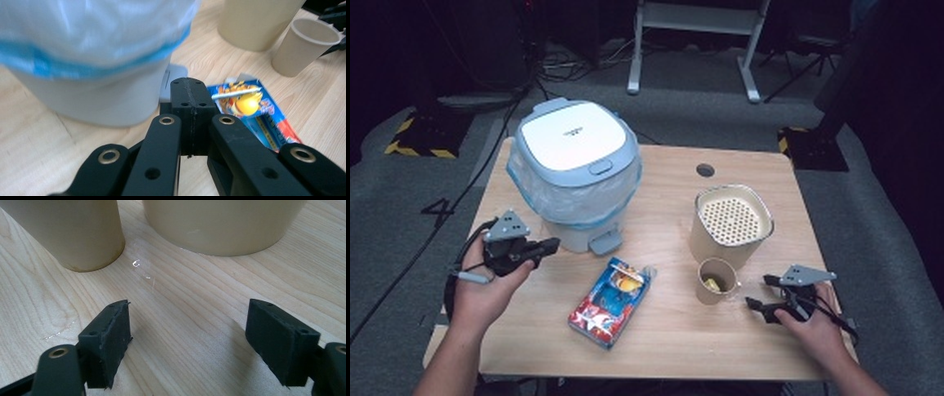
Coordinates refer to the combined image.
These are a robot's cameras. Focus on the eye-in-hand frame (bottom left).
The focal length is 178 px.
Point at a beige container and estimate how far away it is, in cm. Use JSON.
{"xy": [220, 225], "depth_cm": 11.4}
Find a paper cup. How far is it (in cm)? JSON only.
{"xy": [69, 233], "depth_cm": 9.8}
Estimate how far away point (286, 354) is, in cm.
6.3
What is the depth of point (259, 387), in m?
0.091
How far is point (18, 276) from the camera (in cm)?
12.7
